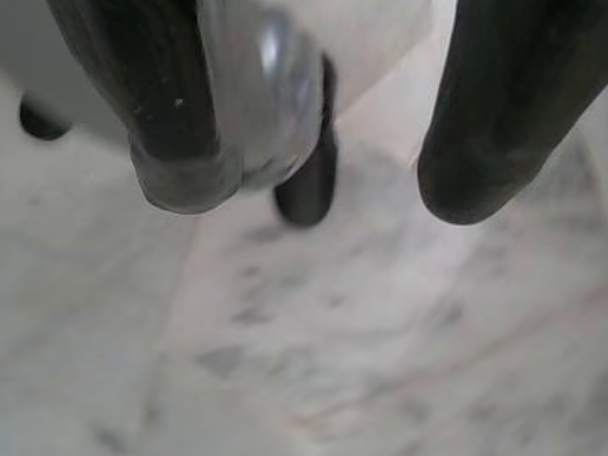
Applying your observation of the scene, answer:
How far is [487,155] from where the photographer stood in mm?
80

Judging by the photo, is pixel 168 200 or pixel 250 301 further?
pixel 250 301

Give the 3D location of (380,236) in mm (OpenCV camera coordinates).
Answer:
(83, 9, 607)

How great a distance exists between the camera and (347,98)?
23.83 inches

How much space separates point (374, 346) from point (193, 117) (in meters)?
0.568

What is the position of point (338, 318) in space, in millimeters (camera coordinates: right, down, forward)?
(37, 100, 611)

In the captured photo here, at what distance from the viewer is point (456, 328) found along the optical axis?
60.5cm

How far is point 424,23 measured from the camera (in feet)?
1.964

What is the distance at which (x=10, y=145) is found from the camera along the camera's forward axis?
0.626m

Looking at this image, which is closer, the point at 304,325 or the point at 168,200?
the point at 168,200

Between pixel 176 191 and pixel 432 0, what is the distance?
0.588 meters

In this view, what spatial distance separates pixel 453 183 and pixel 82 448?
2.177 ft

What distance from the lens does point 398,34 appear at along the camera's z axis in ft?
1.969

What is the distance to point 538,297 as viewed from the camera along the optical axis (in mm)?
601

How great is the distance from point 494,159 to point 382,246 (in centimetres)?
53.2

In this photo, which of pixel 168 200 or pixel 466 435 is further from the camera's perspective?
pixel 466 435

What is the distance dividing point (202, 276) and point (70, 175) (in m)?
0.194

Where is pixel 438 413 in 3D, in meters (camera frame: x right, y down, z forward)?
(0.146, 0.202, 0.608)

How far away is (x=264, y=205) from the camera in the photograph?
614 millimetres

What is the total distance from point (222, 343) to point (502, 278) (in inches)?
12.43

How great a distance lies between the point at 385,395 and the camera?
2.003 ft
